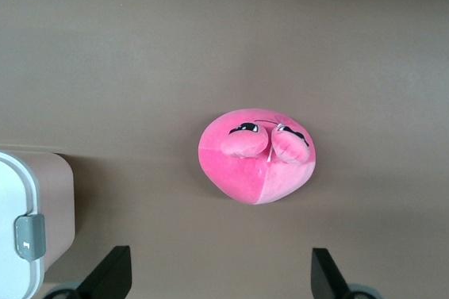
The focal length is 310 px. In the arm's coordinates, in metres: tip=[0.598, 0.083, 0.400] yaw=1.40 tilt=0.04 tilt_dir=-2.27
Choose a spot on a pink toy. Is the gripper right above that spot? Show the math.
Pink toy: pixel (255, 152)
Going straight down, the gripper lands at: (241, 170)
Gap right in the picture ≈ 0.019 m
Gap up in the picture ≈ 0.030 m
Picture right, in the arm's axes = (cos(yaw), sin(yaw)) = (cos(1.40), sin(1.40)) = (0.170, 0.985)
Picture up, in the arm's axes = (-sin(yaw), cos(yaw)) = (-0.985, 0.170)
Move = gap right × picture right + gap up × picture up = 0.019 × (0.170, 0.985) + 0.030 × (-0.985, 0.170) = (-0.026, 0.024) m
New position = tip + move = (0.598, 0.083) + (-0.026, 0.024) = (0.572, 0.107) m
Distance to move = √((-0.026)² + 0.024²) = 0.035 m
Lined up (within 0.02 m)? 0.035 ≥ 0.02, so no
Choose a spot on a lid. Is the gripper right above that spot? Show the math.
Lid: pixel (16, 222)
Going straight down, the gripper lands at: (241, 170)
Gap right in the picture ≈ -0.314 m
Gap up in the picture ≈ -0.070 m
Picture right, in the arm's axes = (cos(yaw), sin(yaw)) = (cos(1.40), sin(1.40)) = (0.170, 0.985)
Picture up, in the arm's axes = (-sin(yaw), cos(yaw)) = (-0.985, 0.170)
Move = gap right × picture right + gap up × picture up = -0.314 × (0.170, 0.985) + (-0.070) × (-0.985, 0.170) = (0.016, -0.321) m
New position = tip + move = (0.598, 0.083) + (0.016, -0.321) = (0.614, -0.238) m
Distance to move = √(0.016² + (-0.321)²) = 0.321 m
Lined up (within 0.02 m)? 0.321 ≥ 0.02, so no
